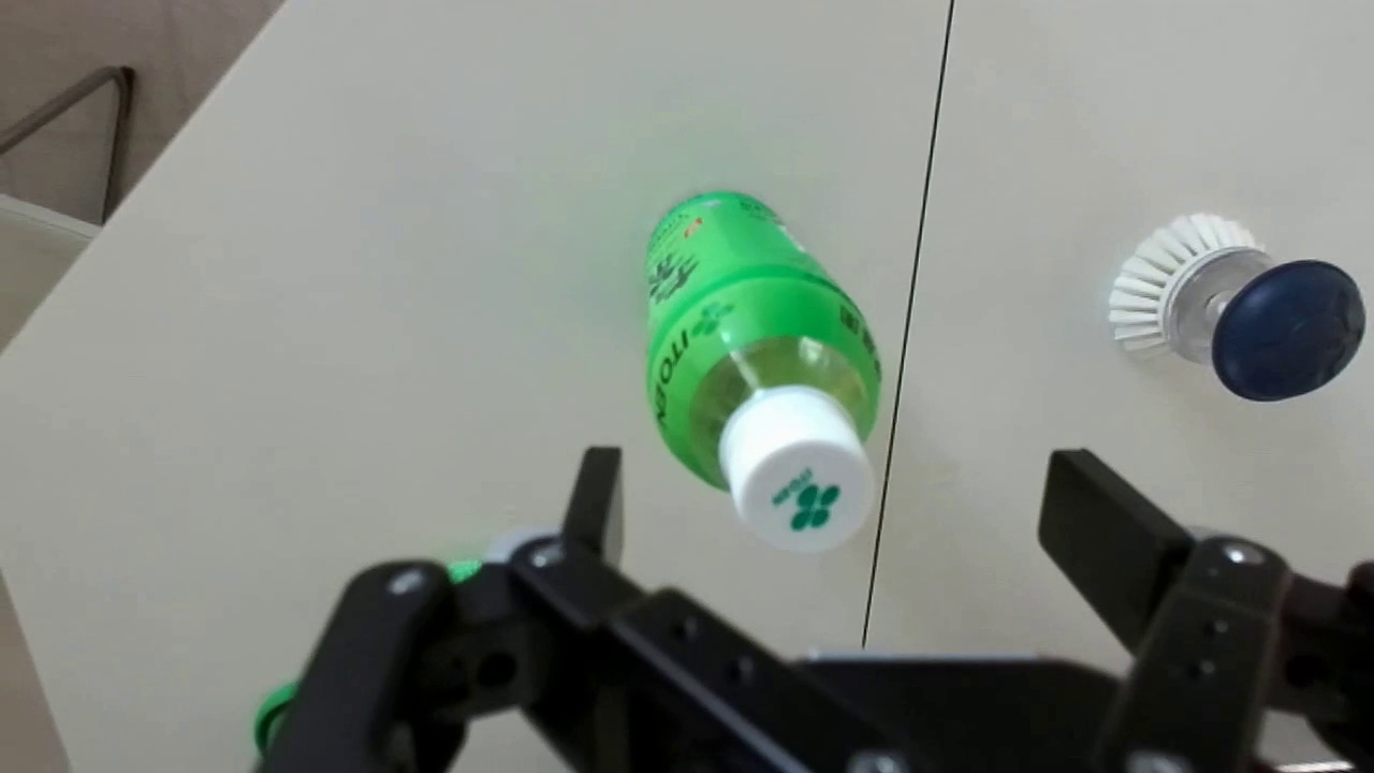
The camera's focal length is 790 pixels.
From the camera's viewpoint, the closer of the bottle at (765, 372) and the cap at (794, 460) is the cap.
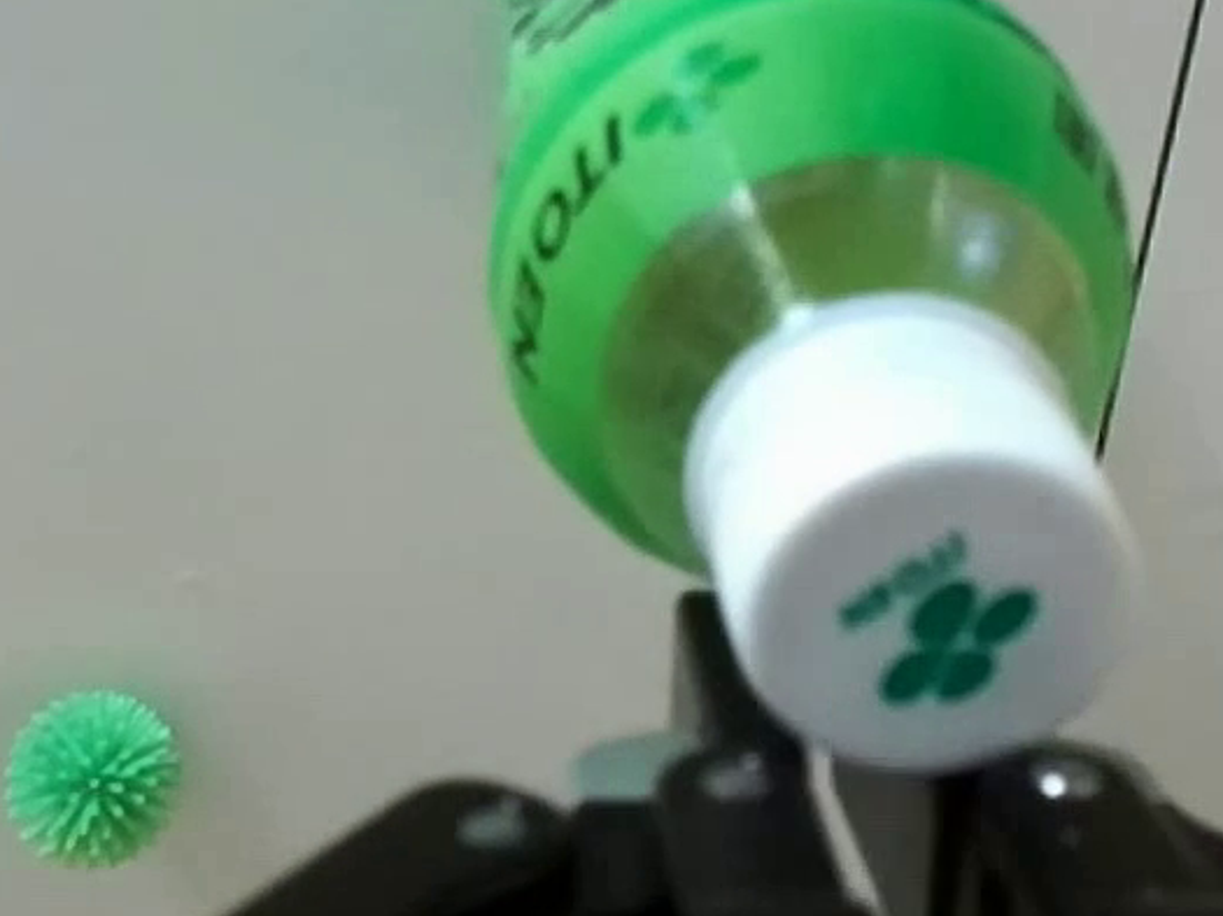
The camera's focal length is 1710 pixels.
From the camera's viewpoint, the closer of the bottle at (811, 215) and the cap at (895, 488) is the cap.
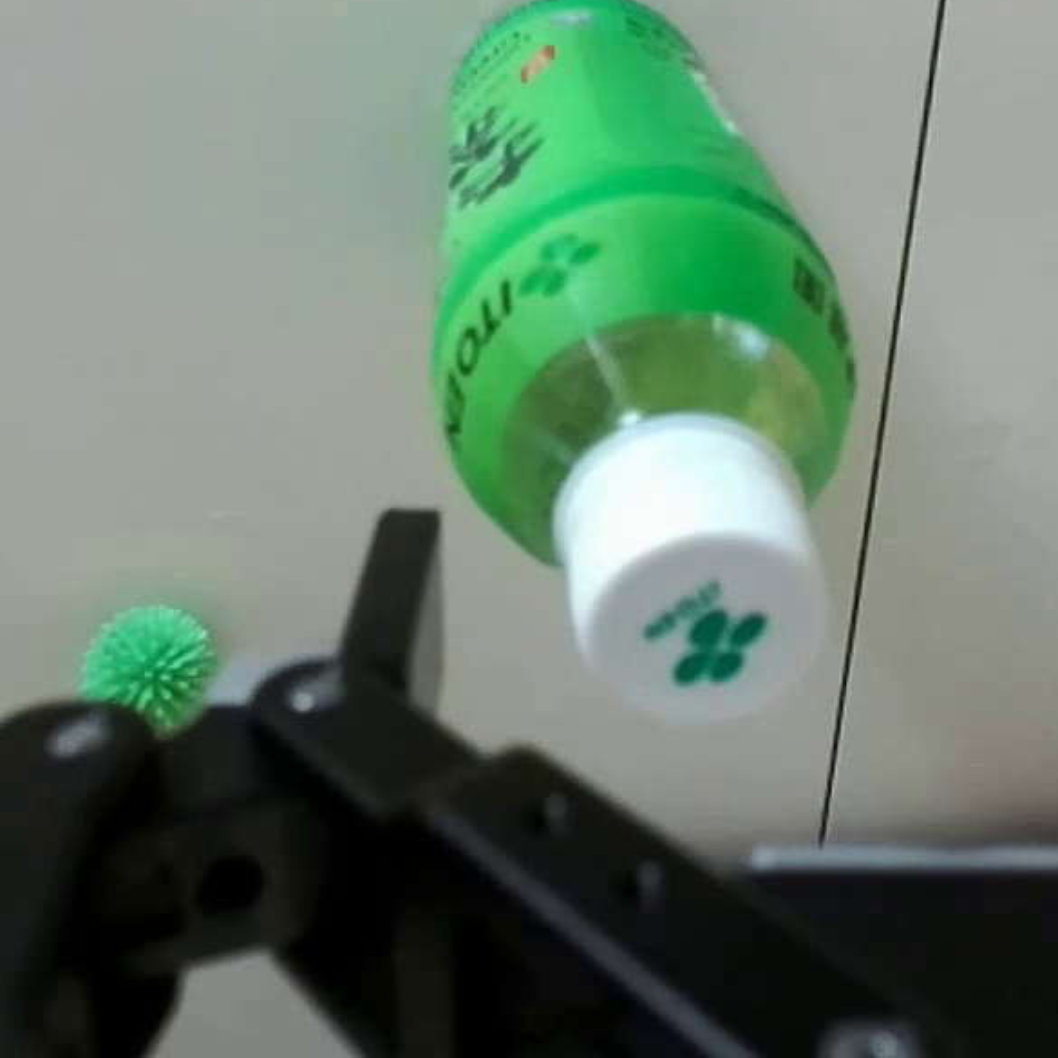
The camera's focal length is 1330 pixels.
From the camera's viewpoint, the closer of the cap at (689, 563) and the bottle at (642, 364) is the cap.
